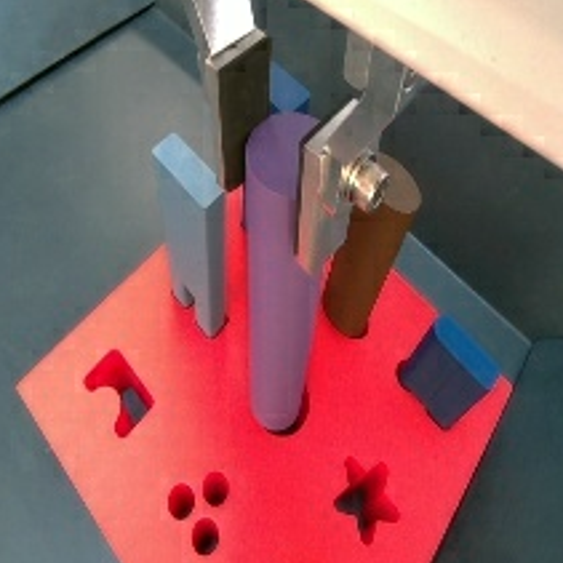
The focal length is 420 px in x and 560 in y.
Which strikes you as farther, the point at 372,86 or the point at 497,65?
the point at 372,86

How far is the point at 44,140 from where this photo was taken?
39.7 centimetres

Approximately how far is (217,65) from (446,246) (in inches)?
12.11

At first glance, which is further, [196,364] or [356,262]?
[196,364]

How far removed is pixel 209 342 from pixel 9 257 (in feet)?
0.656

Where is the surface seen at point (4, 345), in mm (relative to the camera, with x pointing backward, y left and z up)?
(-309, 215, -37)

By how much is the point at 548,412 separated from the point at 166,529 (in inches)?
10.68

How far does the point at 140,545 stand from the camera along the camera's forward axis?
0.221m

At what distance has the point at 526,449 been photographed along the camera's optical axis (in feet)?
0.975

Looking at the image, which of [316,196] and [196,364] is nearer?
[316,196]

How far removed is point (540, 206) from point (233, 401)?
249 mm

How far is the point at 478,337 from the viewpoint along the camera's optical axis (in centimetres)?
36.1

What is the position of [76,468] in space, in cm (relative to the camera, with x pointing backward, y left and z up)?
(-23.2, 11.9, -8.1)

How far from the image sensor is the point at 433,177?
0.362 meters

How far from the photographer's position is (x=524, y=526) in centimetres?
26.4

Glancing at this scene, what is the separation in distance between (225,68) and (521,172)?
0.893 feet

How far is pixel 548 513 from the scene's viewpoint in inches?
10.32

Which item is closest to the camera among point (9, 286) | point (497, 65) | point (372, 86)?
point (497, 65)

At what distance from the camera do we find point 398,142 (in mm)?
370

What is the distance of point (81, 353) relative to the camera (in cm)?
26.1

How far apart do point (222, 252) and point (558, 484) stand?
0.239 metres

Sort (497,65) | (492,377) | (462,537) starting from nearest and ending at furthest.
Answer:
(497,65) < (492,377) < (462,537)

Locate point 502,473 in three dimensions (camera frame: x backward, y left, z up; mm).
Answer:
(-294, -153, -100)
